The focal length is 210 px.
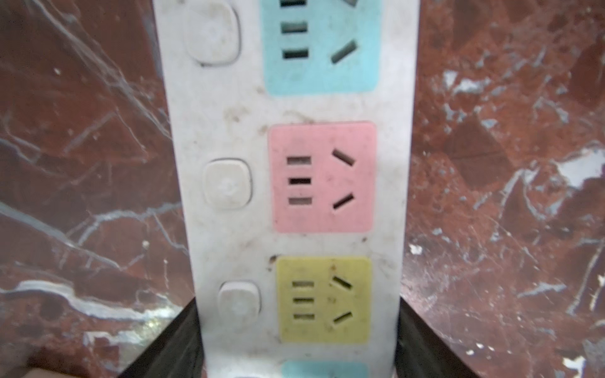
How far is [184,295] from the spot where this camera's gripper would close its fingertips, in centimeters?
6.7

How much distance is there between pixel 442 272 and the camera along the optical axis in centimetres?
10.6

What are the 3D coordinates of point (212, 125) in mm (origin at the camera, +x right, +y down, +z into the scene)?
(-28, -18, 66)

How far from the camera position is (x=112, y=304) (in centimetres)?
12.0

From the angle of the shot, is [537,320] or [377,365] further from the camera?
[537,320]

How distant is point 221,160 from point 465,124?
0.333 ft

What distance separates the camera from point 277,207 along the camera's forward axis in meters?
0.069

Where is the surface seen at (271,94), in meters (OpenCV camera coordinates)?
(-0.009, -0.026, 0.063)

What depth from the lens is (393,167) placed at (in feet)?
0.215

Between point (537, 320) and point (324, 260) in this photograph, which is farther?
point (537, 320)

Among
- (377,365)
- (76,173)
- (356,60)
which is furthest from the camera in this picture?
(76,173)

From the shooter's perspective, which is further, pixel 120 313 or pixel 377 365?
pixel 120 313

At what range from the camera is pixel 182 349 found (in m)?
0.075

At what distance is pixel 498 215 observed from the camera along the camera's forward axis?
0.099m

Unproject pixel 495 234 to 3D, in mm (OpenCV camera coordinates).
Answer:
(93, 21, 101)

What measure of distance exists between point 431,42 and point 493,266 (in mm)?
103

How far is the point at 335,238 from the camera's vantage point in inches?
2.76

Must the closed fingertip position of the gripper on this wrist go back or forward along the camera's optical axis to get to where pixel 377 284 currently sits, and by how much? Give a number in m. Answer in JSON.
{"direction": "back", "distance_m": 0.021}

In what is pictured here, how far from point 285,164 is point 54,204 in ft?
0.430

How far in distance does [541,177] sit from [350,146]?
9.8 cm

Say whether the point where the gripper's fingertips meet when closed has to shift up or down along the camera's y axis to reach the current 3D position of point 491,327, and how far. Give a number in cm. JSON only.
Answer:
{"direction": "down", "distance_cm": 1.7}

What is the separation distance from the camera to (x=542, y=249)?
0.101m

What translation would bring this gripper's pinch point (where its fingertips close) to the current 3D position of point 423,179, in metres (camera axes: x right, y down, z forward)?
(0.057, -0.054, 0.004)

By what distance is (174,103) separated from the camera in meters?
0.066

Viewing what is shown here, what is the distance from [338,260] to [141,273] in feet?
0.360

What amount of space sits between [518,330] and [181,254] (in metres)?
0.180

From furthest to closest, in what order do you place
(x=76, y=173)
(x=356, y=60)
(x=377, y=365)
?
(x=76, y=173) > (x=377, y=365) > (x=356, y=60)
